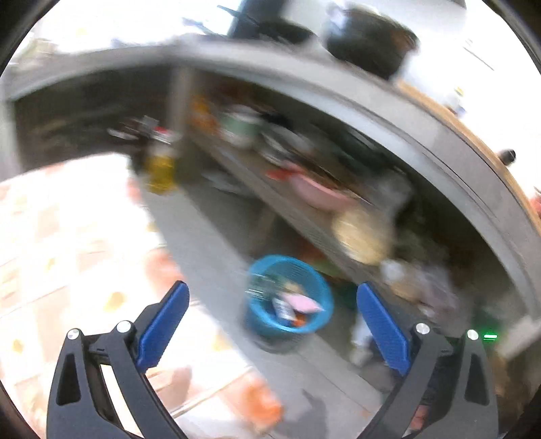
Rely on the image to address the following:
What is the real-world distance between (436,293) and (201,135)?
1.022 m

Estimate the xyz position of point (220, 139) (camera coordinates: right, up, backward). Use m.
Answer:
(-0.202, 0.363, -0.787)

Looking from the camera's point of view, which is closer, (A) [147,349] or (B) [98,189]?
(A) [147,349]

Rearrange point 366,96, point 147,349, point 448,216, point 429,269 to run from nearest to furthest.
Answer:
point 147,349
point 366,96
point 429,269
point 448,216

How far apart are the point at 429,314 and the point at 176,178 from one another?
1.237m

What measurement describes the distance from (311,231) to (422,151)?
14.54 inches

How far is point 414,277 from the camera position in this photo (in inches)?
18.33

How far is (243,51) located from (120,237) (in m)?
0.512

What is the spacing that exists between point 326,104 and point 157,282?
0.431 meters

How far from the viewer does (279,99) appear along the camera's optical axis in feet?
3.255

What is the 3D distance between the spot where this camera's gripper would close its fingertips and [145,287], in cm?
16.8

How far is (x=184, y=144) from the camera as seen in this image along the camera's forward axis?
91.8cm

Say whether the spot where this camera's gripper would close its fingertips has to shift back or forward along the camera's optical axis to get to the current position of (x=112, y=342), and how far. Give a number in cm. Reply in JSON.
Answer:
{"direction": "back", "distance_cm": 8.0}

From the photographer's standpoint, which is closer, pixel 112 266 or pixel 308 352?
pixel 112 266

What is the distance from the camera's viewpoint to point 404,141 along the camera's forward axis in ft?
0.940

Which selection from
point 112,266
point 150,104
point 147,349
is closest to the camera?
point 147,349

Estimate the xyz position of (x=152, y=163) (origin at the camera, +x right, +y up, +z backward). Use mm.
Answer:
(-577, 312, -872)

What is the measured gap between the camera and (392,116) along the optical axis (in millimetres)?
258

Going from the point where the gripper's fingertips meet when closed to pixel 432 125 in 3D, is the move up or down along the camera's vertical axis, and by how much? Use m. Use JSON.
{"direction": "up", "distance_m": 0.192}

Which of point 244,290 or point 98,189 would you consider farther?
point 244,290

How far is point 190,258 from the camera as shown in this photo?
77.9 centimetres

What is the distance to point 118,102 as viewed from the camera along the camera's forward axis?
83.3 cm

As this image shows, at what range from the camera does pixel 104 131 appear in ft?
2.897

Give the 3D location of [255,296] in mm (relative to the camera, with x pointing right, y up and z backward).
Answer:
(-38, -180, -524)

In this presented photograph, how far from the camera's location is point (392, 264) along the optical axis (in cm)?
45.6

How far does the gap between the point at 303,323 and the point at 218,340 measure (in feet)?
1.410

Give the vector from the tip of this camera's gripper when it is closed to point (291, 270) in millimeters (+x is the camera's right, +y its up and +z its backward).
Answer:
(71, -105, -533)
